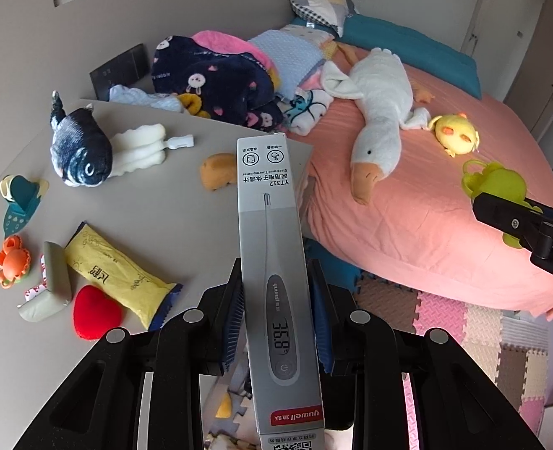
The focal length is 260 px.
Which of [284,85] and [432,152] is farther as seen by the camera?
[432,152]

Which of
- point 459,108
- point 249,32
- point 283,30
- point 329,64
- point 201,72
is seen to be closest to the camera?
point 201,72

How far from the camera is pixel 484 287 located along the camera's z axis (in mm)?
776

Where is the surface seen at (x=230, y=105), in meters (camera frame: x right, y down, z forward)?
(-0.090, -0.233, 0.465)

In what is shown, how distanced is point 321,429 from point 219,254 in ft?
0.562

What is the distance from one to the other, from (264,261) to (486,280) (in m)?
1.054

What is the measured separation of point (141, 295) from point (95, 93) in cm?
50.6

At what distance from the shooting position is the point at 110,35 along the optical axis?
36.2 centimetres

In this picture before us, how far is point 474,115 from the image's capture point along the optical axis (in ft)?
3.403

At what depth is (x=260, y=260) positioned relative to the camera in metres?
0.105

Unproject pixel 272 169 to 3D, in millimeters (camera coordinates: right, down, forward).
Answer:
(-2, -27, 122)

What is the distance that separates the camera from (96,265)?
0.190 meters

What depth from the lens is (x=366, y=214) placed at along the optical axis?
0.742 m

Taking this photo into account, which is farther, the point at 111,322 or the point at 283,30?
the point at 283,30

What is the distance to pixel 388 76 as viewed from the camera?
777mm

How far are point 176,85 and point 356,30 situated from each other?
1413 mm

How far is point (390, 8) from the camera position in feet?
5.575

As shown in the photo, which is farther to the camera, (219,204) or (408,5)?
(408,5)

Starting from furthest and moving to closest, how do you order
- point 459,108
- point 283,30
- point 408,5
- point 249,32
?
point 408,5, point 283,30, point 459,108, point 249,32

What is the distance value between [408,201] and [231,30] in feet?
2.958

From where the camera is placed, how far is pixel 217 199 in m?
0.257

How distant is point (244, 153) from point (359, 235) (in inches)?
29.57

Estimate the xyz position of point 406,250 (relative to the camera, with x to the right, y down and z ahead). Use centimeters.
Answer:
(43.7, 9.1, 79.6)
